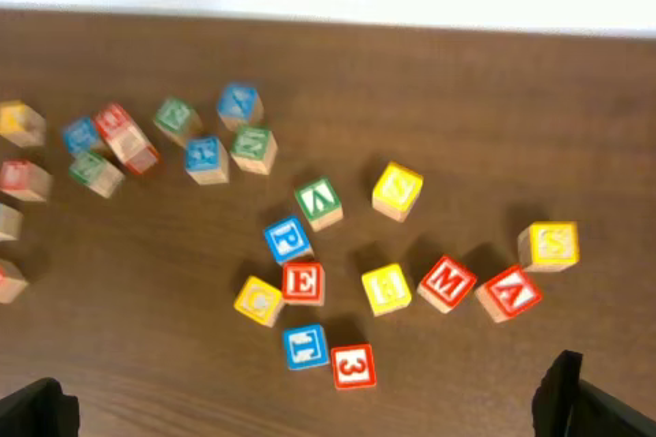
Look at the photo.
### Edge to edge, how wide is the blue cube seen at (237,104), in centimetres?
About 4.0 centimetres across.

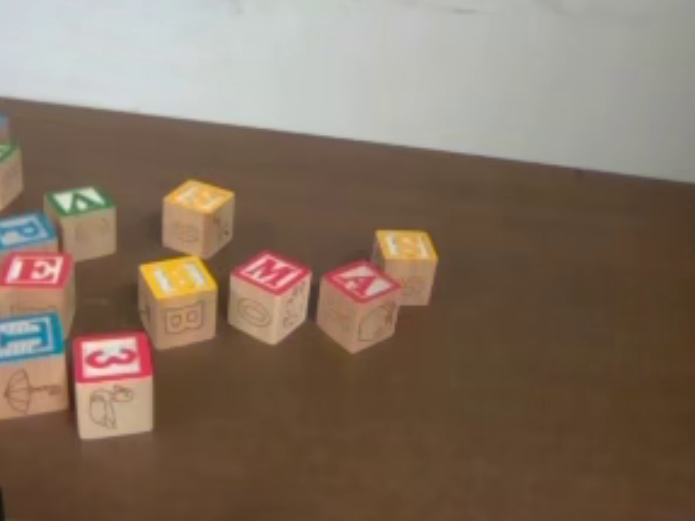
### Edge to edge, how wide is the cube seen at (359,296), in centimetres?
About 4.1 centimetres across.

